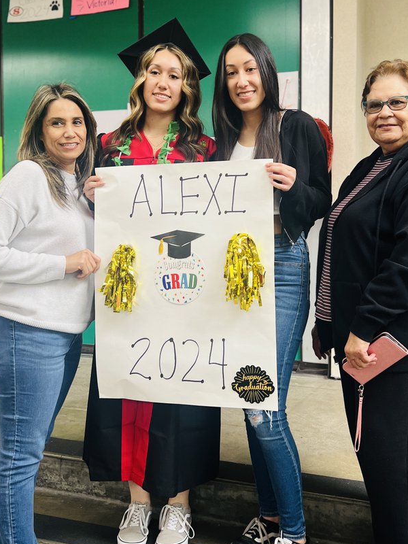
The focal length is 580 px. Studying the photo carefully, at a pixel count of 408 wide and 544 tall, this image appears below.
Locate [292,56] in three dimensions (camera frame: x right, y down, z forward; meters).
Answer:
(0.53, -1.30, 3.38)

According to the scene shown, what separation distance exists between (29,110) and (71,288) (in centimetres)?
55

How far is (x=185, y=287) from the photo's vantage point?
5.66ft

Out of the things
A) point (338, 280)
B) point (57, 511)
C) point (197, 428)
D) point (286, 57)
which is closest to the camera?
point (338, 280)

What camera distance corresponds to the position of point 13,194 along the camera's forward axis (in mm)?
1628

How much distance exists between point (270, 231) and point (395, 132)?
0.44m

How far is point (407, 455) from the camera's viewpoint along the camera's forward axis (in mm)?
1541

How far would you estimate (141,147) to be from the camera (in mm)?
1801

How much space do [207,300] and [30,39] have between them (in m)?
3.12

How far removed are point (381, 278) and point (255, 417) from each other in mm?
548

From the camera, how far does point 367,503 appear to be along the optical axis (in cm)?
193

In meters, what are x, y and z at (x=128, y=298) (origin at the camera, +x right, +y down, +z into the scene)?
(-0.23, 0.08, 1.75)

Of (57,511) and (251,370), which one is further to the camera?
(57,511)

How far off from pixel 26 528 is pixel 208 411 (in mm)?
615

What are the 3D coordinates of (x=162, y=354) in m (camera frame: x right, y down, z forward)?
(-0.12, 0.24, 1.76)

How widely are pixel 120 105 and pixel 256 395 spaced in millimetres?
2707

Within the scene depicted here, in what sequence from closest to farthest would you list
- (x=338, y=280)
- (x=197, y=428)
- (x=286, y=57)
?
(x=338, y=280) → (x=197, y=428) → (x=286, y=57)

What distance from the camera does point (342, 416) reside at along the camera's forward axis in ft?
9.03

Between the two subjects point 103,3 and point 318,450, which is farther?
point 103,3

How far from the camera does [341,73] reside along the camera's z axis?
10.6 ft

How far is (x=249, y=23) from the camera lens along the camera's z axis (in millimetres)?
3456

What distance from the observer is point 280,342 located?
1.70m
